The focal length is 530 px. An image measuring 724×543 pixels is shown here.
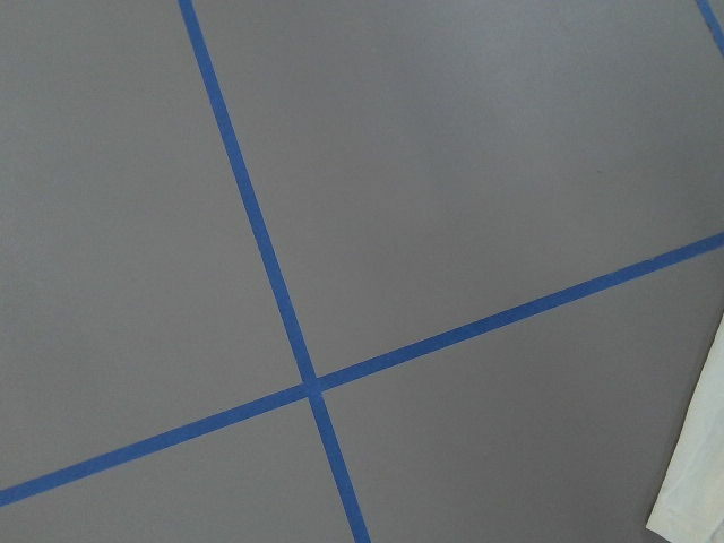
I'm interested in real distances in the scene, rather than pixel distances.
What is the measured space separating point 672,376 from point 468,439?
15.7 cm

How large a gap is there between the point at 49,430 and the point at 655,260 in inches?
17.67

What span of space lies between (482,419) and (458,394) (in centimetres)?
2.4

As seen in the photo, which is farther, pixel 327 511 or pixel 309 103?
pixel 309 103

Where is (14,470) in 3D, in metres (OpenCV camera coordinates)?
(-0.233, 0.131, 0.349)

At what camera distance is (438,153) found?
400mm

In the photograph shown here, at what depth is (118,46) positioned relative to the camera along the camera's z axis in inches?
15.79

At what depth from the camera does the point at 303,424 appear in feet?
1.19

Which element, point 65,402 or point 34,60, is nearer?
point 65,402

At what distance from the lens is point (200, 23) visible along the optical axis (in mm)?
408

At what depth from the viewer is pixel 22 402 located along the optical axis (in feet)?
1.17

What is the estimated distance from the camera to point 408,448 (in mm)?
365

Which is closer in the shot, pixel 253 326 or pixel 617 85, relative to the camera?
pixel 253 326

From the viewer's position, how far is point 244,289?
0.38m

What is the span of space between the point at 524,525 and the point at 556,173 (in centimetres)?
25.5

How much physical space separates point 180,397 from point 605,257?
32.4 cm

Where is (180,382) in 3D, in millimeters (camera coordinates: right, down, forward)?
(-126, 75, 364)

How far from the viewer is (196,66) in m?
0.40

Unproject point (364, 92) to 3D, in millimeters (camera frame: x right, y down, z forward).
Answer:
(2, -140, 405)

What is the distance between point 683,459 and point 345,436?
23.8 cm

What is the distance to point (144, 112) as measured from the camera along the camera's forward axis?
1.292 feet
